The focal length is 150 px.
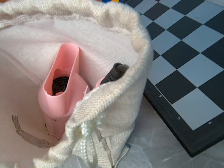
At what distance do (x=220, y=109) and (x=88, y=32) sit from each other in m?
0.160

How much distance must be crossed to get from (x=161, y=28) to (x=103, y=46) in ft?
0.606

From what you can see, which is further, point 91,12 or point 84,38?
point 84,38

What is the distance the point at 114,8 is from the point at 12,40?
10.1 centimetres

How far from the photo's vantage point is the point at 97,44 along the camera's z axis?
0.405 ft

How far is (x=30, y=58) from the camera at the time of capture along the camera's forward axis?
14.6cm

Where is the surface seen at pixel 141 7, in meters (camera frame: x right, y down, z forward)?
(0.058, -0.146, 0.323)

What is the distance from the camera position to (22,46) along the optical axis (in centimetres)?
13.4

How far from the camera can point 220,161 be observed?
178 mm

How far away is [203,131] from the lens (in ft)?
0.546

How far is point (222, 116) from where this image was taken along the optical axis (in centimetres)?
16.8

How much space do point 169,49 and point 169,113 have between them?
98mm

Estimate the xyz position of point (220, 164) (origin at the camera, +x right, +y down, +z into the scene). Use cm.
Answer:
(12.2, 8.6, 17.6)

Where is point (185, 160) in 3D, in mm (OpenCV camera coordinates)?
(90, 90, 190)

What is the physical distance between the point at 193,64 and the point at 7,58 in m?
0.225

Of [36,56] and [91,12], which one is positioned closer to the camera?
[91,12]

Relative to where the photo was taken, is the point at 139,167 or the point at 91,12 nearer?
the point at 91,12

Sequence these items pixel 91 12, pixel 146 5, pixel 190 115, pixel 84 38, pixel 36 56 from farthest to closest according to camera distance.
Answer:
pixel 146 5 > pixel 190 115 > pixel 36 56 > pixel 84 38 > pixel 91 12

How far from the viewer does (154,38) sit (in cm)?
26.3

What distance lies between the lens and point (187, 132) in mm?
172

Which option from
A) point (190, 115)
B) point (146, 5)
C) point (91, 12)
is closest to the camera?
point (91, 12)

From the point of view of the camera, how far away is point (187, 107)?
0.609 feet

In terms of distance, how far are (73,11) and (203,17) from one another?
227mm
